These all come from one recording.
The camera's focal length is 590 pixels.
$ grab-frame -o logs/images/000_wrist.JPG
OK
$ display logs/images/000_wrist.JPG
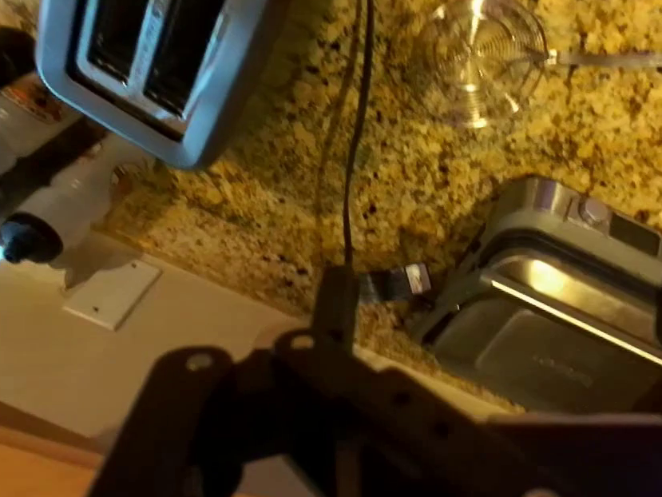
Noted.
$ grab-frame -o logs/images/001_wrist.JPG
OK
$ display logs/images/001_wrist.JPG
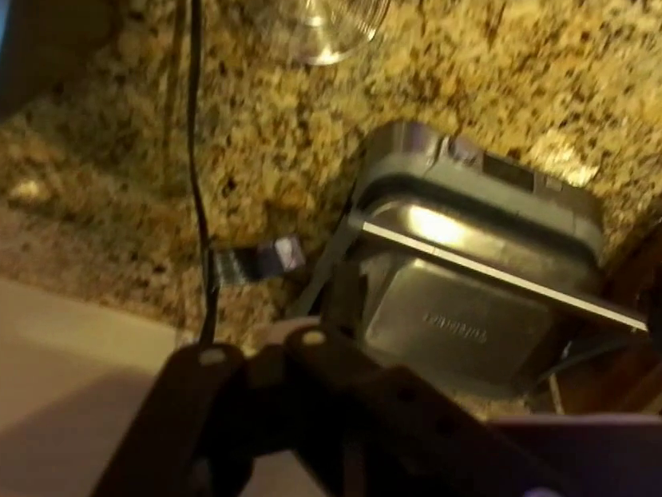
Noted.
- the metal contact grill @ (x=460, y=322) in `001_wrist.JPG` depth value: 63.0 cm
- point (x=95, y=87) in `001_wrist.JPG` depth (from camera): 69.3 cm
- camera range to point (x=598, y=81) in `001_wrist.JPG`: 60.5 cm
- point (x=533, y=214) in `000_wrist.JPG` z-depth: 64.9 cm
